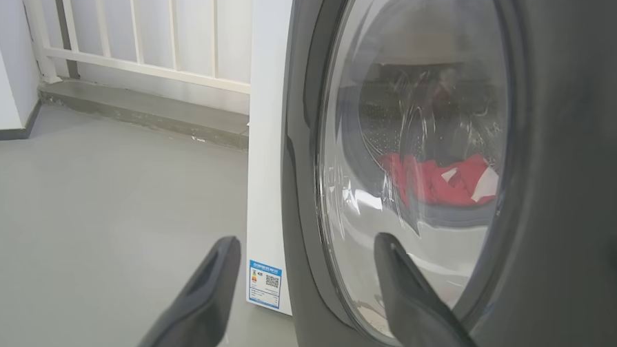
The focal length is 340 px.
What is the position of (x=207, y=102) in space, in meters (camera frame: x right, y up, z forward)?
(-0.385, 0.268, 1.321)

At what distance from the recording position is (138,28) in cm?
120.1

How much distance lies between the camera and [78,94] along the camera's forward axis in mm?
1289

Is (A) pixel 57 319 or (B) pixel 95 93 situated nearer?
(A) pixel 57 319

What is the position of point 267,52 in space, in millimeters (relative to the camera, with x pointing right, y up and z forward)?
(-56, 163, 475)

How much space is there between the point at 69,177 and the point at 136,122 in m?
0.34

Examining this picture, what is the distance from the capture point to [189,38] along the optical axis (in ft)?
3.85

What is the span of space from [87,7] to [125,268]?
0.98 m

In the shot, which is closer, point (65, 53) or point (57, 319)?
point (57, 319)

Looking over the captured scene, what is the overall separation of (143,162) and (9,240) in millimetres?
438

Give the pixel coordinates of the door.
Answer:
[601, 220]

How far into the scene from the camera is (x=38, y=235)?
797 millimetres

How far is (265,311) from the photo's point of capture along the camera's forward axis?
0.70 meters

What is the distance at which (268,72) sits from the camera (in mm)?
482

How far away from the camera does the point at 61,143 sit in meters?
1.17

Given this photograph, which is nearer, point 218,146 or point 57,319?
point 57,319

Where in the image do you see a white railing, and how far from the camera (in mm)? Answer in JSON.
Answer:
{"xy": [173, 14], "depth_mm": 1149}

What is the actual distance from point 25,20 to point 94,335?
3.880 feet

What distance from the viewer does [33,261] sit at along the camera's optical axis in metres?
0.72
